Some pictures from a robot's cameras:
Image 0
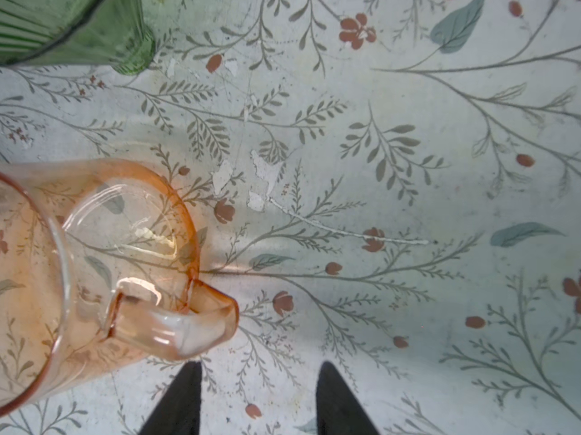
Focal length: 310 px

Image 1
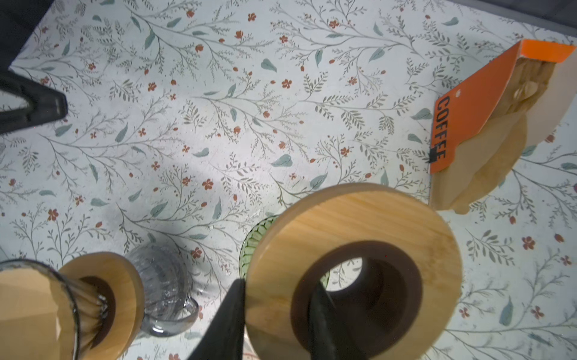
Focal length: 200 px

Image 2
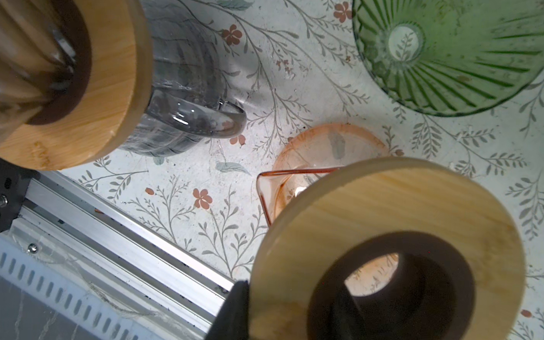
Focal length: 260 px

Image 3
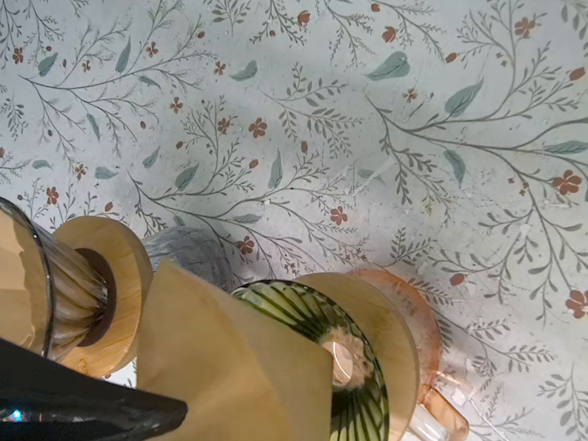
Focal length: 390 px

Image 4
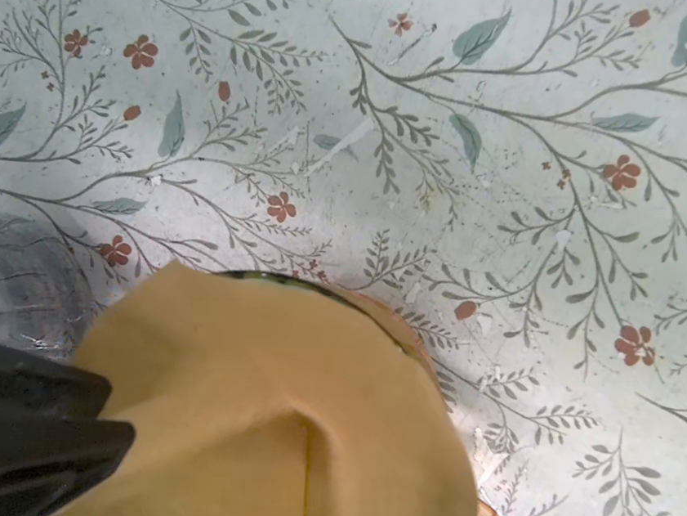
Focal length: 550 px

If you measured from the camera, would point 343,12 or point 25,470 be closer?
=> Point 25,470, I think.
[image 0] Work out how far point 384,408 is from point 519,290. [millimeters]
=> Estimated: 86 mm.
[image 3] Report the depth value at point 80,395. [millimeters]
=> Approximately 119 mm.
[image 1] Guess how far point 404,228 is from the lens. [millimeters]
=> Point 404,228 sits about 81 mm away.
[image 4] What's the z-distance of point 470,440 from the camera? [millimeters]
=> Looks like 258 mm.
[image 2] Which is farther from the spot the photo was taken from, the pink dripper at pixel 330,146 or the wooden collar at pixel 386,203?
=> Looks like the pink dripper.
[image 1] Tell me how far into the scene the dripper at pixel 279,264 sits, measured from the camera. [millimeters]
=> Approximately 80 mm.
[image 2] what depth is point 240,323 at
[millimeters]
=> I'd say 78 mm.
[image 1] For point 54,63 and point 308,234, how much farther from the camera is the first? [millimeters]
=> That's about 299 mm.
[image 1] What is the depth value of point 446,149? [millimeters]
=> It's about 267 mm away.
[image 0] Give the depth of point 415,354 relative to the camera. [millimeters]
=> 164 mm, roughly.
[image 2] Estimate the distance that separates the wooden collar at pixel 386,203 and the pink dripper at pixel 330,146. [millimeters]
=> Close to 135 mm.
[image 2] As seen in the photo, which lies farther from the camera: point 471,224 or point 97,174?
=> Point 97,174, by depth.
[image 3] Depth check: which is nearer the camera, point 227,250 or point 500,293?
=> Point 500,293 is the nearer one.
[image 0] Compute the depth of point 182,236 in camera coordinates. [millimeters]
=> 167 mm.
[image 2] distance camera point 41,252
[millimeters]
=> 277 mm from the camera.
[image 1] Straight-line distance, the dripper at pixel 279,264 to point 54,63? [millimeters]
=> The distance is about 564 mm.
